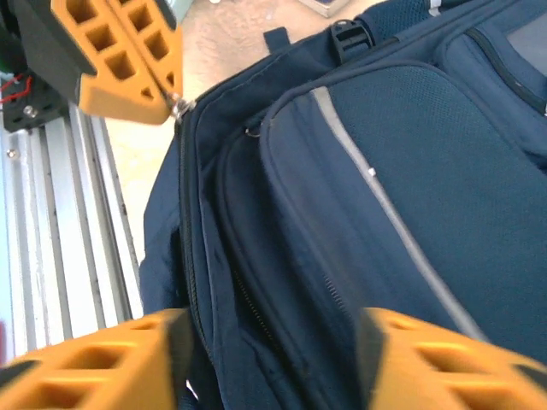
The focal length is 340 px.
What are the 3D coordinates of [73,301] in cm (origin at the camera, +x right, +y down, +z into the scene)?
(-17.4, 8.4, 28.7)

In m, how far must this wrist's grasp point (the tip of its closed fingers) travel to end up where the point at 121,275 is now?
0.240

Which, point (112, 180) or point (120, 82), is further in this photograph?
point (112, 180)

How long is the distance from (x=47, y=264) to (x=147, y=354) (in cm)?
30.2

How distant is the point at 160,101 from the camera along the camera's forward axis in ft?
0.479

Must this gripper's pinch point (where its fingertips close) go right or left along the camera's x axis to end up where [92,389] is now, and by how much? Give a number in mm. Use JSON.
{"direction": "left", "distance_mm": 34}

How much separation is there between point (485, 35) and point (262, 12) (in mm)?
246

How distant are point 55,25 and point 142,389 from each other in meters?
0.124

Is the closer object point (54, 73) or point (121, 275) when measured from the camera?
point (54, 73)

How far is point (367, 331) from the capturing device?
83mm

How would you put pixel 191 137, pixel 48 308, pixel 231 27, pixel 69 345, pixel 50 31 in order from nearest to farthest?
pixel 69 345
pixel 50 31
pixel 191 137
pixel 48 308
pixel 231 27

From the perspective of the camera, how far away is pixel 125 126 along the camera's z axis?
1.155ft

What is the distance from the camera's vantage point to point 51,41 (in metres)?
0.119

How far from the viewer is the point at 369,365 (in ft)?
0.266

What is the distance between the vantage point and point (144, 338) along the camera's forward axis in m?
0.073

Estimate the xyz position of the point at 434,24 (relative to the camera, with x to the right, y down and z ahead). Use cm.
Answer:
(11.7, -13.2, 24.3)

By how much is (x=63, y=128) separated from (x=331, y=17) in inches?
12.55

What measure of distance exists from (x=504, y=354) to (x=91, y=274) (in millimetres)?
310

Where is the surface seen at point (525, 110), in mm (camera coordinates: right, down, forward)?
(159, -59, 209)

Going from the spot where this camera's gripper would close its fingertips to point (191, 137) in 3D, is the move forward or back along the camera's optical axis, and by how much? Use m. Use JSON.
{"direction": "forward", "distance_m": 0.057}

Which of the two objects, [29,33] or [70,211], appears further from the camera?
[70,211]

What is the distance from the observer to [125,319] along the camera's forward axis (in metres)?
0.276

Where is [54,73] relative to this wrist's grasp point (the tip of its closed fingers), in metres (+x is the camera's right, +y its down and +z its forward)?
(-0.087, -0.087, 0.035)

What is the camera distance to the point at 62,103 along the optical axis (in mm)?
365

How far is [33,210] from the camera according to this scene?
0.330m

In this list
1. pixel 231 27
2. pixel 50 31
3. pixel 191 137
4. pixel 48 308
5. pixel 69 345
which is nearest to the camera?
pixel 69 345
